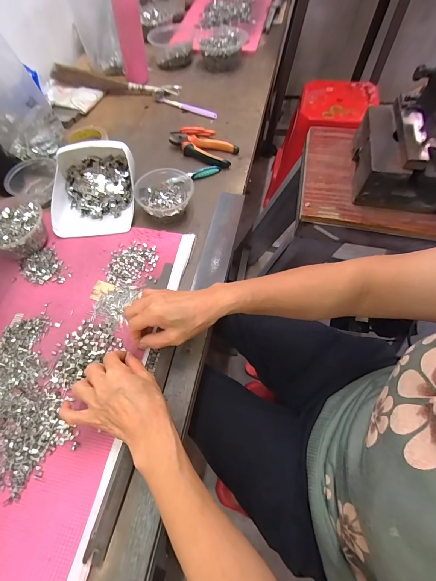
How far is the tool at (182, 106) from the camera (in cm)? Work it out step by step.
Edge pixels: (155, 98), (216, 117)
True size parallel to the image plane ≈ 16.1 cm
Size in the image = sqrt((216 - 155)^2 + (117 - 98)^2) = 64 px
Focal length ≈ 290 px
Depth = focal length * true size / size in the image = 290 * 16.1 / 64 = 73.0 cm
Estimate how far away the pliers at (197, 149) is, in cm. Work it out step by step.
Edge pixels: (173, 144), (228, 160)
True size parallel to the image plane ≈ 12.3 cm
Size in the image = sqrt((228 - 173)^2 + (160 - 144)^2) = 57 px
Depth = focal length * true size / size in the image = 290 * 12.3 / 57 = 62.6 cm
